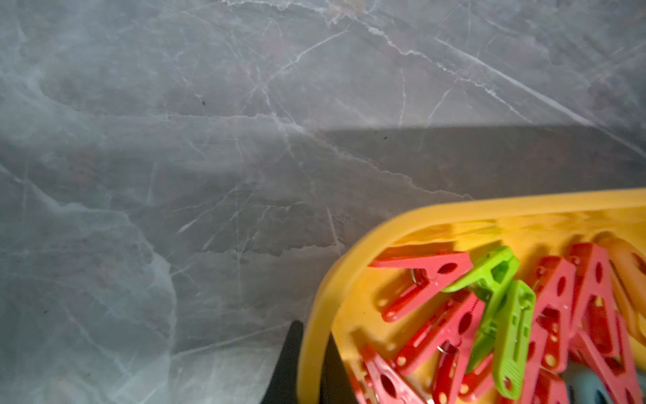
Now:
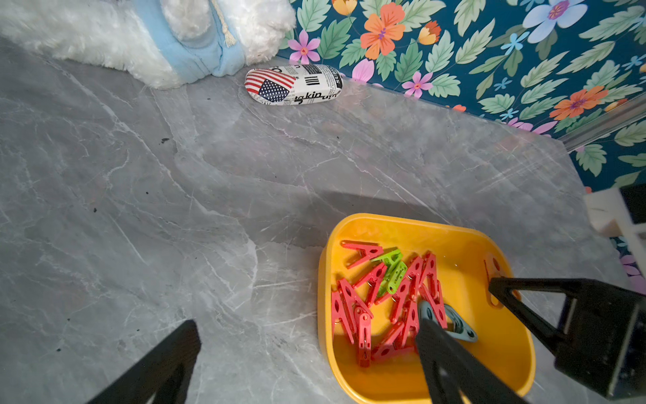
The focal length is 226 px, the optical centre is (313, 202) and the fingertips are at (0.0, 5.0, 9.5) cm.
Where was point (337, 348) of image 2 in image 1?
out of view
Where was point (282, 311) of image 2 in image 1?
[239, 399]
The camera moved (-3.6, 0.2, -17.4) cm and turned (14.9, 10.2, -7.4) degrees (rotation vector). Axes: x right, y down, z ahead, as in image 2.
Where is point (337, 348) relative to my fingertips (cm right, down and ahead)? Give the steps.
Same point in image 1: out of view, so can't triangulate
Estimated depth: about 25.0 cm
Right of the camera: about 2.7 cm
Down from the camera: about 15.1 cm
From the fingertips = (right, down, depth) - fingertips = (2.7, 15.1, 25.0) - (0.0, 5.0, 9.5) = (2.7, 10.1, 15.5) cm
Would closing now pinch that exact spot? no
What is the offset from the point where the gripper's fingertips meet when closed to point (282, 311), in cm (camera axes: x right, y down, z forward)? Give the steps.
Same point in image 1: (239, 399)
Lens distortion: small
With the camera's turn undone = (239, 399) rotated by (-14.9, -10.2, 7.4) degrees = (109, 551)
Parallax in y = 551 - 311 = 240 px
Pixels from centre = 551 - 202 = 349 px
Depth = (focal length * move down - pixels from centre * move ahead) / parallax = (226 * 0.2 - 349 * (-17.4)) / 240 = (45.2 - (-6072.6)) / 240 = 6117.8 / 240 = 25.5 cm
Right of the camera: about -3.4 cm
Down from the camera: about 11.5 cm
From the fingertips = (right, down, depth) - fingertips = (-3.4, 11.5, 25.5) - (0.0, 5.0, 9.5) = (-3.4, 6.5, 16.0) cm
Would closing now pinch that exact spot? no
